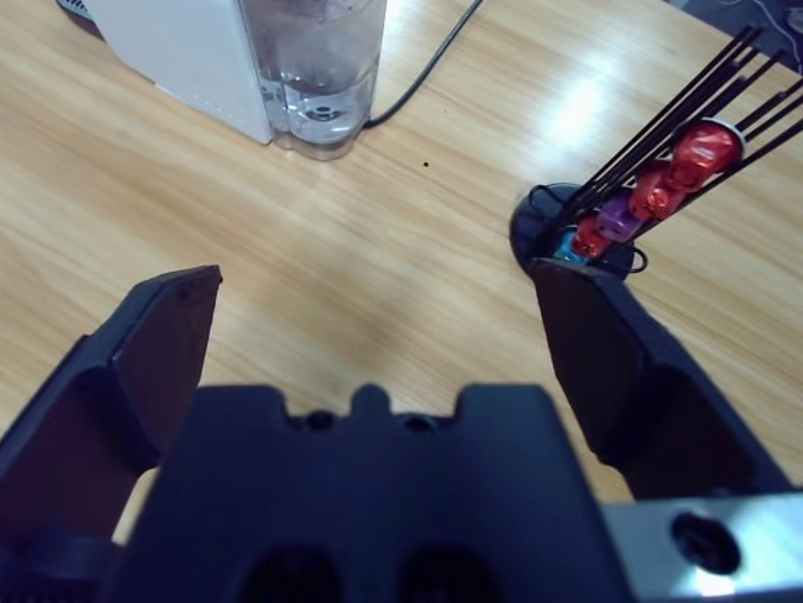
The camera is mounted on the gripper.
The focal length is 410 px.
Which half, bottom or top, does the red foil capsule located at (x=711, y=144) occupy after the frame is given a three-quarter turn anticlockwise?
Answer:
Bottom.
If the left and right halves of the photo were swapped, would the part of the white coffee machine located at (x=256, y=28) end up in the left half?
Answer:
No.
